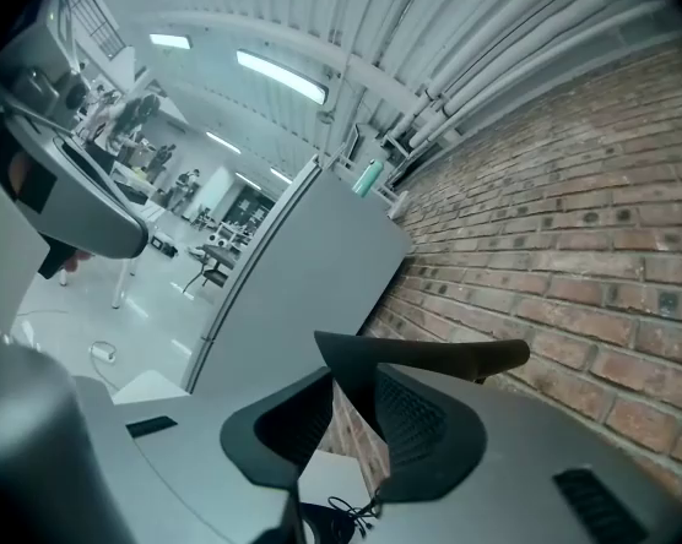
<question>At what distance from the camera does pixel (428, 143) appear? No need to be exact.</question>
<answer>approximately 49 inches</answer>
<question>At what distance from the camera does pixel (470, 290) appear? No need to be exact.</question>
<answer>approximately 17 inches</answer>
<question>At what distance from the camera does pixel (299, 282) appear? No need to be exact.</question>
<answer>approximately 27 inches</answer>
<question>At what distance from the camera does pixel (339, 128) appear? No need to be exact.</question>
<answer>approximately 83 inches</answer>
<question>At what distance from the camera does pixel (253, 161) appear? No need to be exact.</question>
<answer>approximately 164 inches</answer>
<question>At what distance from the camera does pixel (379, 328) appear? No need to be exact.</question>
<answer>approximately 29 inches</answer>
